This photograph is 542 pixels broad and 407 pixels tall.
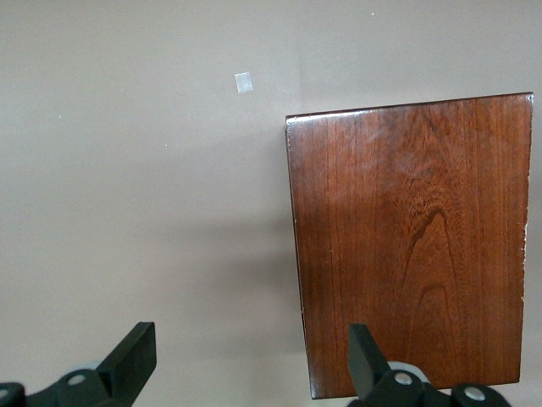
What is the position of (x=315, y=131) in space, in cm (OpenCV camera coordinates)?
(4.4, -7.9, 34.2)

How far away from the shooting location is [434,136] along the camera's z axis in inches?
13.47

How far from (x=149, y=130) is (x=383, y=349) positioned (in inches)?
18.90

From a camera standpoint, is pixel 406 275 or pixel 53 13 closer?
pixel 406 275

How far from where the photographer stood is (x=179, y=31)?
52.0cm

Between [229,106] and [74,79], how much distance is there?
259mm

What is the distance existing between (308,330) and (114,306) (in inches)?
16.02

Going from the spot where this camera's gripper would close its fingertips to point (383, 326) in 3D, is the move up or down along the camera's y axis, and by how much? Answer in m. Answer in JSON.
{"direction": "down", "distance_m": 0.079}

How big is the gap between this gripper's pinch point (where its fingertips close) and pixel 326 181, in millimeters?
219

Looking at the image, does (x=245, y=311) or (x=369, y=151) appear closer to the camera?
(x=369, y=151)

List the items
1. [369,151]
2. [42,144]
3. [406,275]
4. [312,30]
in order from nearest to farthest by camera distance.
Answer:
[369,151], [406,275], [312,30], [42,144]

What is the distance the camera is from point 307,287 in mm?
378

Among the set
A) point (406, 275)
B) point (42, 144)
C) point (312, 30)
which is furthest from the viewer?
point (42, 144)

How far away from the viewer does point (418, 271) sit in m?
0.372

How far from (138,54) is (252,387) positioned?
636 mm

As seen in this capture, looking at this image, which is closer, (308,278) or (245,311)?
(308,278)

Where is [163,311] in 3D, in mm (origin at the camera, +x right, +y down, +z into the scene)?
(-205, 195, 611)

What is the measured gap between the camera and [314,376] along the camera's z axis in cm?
40.2

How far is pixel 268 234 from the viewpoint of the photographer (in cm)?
58.1

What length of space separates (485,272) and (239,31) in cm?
48.4

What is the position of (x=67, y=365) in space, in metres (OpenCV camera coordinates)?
(-0.403, 0.310, 0.635)

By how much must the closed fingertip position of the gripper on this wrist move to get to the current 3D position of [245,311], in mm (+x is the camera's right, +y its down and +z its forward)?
(-43, 131, 445)

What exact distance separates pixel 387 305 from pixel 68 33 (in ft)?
2.045

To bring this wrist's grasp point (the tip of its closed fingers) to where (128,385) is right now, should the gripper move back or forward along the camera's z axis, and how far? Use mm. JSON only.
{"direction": "back", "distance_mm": 40}

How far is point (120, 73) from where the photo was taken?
53.3cm

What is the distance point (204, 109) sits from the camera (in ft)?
1.777

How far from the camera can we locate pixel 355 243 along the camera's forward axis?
0.366 m
